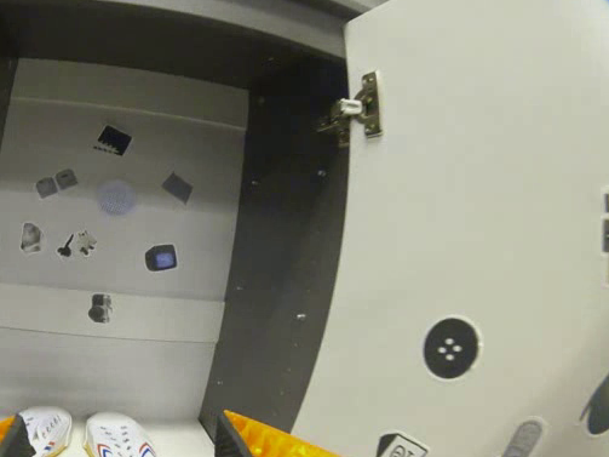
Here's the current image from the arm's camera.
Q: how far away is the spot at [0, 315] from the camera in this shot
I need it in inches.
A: roughly 15.4 in
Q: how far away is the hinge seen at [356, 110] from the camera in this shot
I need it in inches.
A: roughly 12.5 in
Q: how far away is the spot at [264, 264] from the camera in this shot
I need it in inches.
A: roughly 18.6 in
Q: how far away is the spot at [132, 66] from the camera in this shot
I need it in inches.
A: roughly 18.7 in
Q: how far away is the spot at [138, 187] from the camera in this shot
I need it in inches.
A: roughly 19.7 in
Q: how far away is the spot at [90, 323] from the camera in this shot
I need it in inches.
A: roughly 18.1 in
